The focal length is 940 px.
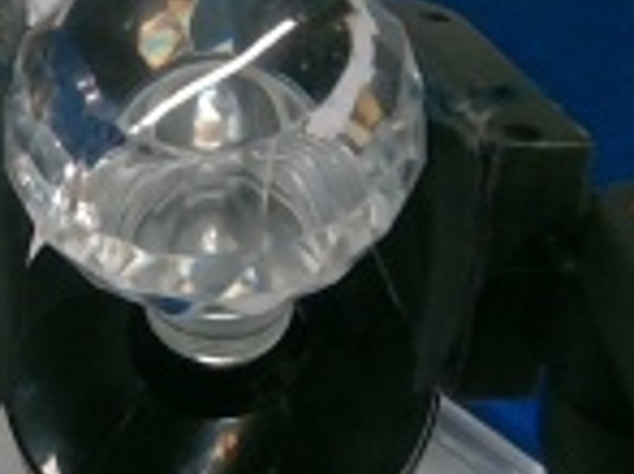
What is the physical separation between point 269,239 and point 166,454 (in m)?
0.034

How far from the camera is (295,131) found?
83mm

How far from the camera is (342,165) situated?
0.083 meters

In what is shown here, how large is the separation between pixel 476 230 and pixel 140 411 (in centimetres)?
4.2

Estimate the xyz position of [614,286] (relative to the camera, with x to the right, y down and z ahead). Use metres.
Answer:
(0.022, 0.004, 0.079)

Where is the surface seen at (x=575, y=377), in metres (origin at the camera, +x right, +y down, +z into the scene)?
(0.021, 0.011, 0.085)

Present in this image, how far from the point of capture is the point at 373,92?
0.086 metres

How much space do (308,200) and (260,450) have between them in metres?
0.036

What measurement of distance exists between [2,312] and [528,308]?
4.9 cm

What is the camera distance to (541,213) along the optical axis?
87 mm

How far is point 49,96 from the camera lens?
8.3 centimetres

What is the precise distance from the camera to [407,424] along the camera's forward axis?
0.113 m

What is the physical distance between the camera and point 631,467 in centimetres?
7.7

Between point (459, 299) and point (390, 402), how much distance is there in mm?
25

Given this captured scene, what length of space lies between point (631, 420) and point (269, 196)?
0.032 metres

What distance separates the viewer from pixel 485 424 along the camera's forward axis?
0.160 m

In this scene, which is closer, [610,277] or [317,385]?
[610,277]

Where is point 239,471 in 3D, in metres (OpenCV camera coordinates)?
(-0.009, 0.025, 0.105)

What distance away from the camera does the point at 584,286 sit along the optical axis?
0.277 ft
